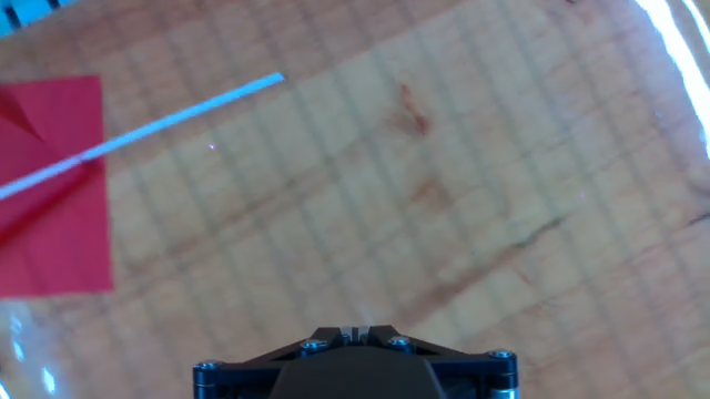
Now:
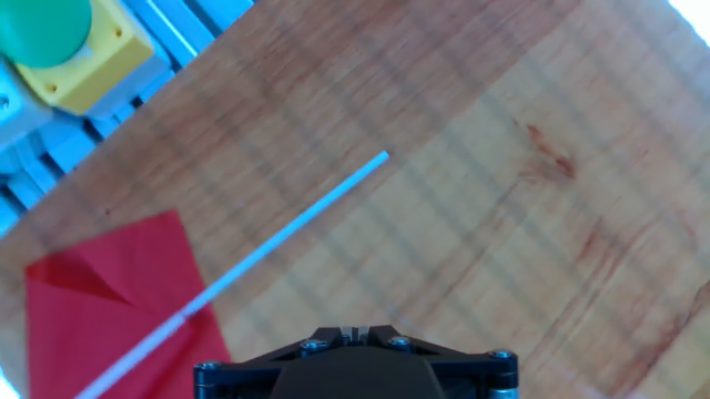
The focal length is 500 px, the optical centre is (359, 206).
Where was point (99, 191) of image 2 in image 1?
[44, 44]
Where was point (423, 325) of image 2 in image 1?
[272, 219]
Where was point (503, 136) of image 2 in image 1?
[377, 87]
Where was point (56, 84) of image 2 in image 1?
out of view
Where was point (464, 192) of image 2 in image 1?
[335, 123]
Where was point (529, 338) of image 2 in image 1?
[353, 253]
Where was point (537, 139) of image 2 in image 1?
[405, 96]
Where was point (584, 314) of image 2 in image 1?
[404, 246]
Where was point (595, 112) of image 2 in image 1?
[456, 87]
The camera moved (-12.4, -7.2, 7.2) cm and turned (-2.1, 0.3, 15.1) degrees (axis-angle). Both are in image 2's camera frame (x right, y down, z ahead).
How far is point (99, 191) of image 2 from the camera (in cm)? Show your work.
In image 1: (44, 44)
Lens distortion: small
With the camera's turn undone = (44, 44) rotated by (2.1, -0.3, -15.1) degrees = (3, 113)
Disparity in x = 3 - 99 = -96 px
Pixels from centre = 3 - 359 = -356 px
Depth = (focal length * move right - pixels from centre * move ahead) / disparity = (500 * (-12.4) - (-356) * 7.2) / (-96) = (-6200 - (-2563.2)) / (-96) = -3636.8 / (-96) = 37.9 cm
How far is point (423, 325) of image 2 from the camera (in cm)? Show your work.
In image 1: (272, 219)
Lens distortion: small
With the camera's turn undone = (272, 219) rotated by (2.1, -0.3, -15.1) degrees = (273, 223)
Disparity in x = 273 - 423 = -150 px
Pixels from centre = 273 - 359 = -86 px
Depth = (focal length * move right - pixels from centre * move ahead) / disparity = (500 * (-12.4) - (-86) * 7.2) / (-150) = (-6200 - (-619.2)) / (-150) = -5580.8 / (-150) = 37.2 cm
